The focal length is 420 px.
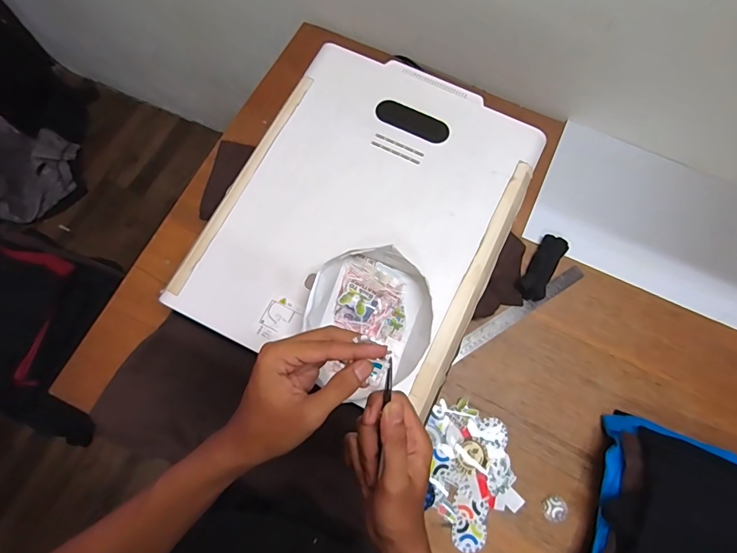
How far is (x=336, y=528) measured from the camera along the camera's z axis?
1.666 ft

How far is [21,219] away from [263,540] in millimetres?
1845

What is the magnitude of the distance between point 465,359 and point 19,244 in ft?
3.413

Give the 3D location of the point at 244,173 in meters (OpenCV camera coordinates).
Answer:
(-0.190, -0.159, 0.645)

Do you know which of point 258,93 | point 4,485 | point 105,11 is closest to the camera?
point 258,93

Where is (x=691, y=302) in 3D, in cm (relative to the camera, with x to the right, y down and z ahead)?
(63.2, 5.1, 82.2)

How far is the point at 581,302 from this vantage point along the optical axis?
0.756 m

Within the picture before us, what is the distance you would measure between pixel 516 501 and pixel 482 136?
578 mm

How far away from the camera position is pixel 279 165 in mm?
643

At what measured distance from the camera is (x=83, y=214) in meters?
1.636

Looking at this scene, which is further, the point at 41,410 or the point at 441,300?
the point at 41,410

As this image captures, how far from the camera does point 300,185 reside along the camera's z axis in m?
0.636

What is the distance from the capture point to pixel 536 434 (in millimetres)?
693

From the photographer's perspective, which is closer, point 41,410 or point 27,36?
point 41,410

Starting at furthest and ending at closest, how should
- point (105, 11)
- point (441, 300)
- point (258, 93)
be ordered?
point (105, 11) > point (258, 93) > point (441, 300)

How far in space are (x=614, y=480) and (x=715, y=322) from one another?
1.198 ft

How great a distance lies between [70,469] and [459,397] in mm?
1359

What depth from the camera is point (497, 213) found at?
625 millimetres

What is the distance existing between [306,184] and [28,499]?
1.480 meters

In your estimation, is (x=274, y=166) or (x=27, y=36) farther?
(x=27, y=36)

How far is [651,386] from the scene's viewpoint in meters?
0.727

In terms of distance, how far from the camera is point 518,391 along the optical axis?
713mm

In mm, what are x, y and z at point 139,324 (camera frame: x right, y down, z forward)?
(-415, 87, 759)
